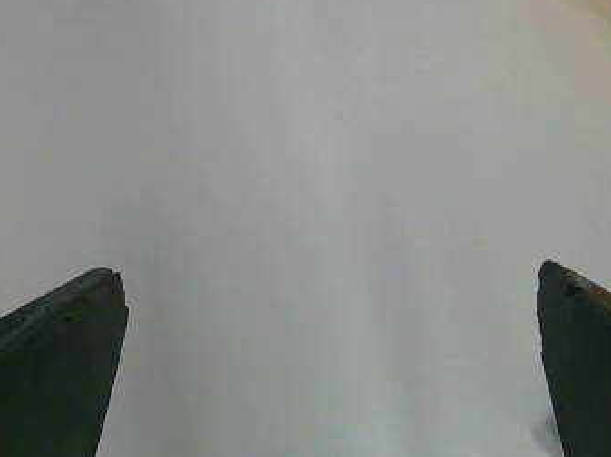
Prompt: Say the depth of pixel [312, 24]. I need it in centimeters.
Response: 44.0 cm

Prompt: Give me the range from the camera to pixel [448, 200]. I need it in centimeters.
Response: 39.9 cm

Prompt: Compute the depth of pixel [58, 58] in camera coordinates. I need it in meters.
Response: 0.434 m

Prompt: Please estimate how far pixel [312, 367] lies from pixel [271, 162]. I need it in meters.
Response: 0.119 m

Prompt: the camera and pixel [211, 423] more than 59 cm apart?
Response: no

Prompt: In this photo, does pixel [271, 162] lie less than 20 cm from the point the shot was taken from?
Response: no

